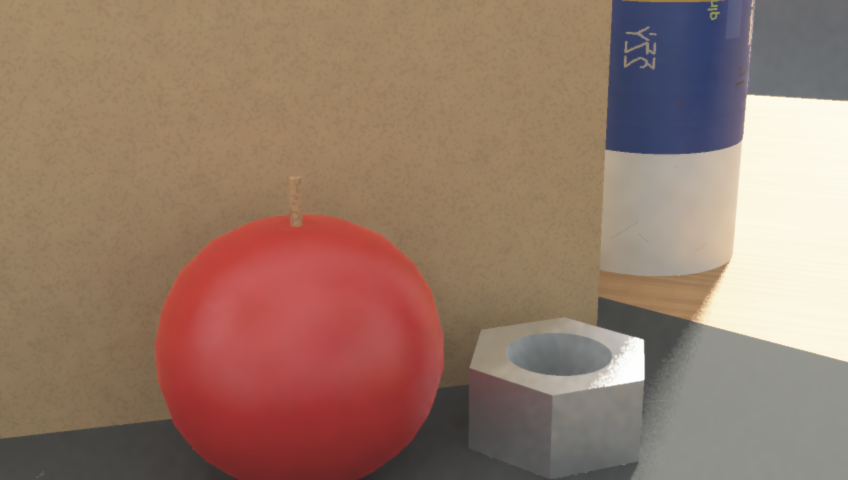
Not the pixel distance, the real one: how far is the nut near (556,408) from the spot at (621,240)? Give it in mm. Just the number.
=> 137
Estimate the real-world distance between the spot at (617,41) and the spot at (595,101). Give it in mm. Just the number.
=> 80
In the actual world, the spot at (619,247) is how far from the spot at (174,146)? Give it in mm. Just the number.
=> 167
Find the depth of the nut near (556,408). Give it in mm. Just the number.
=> 261
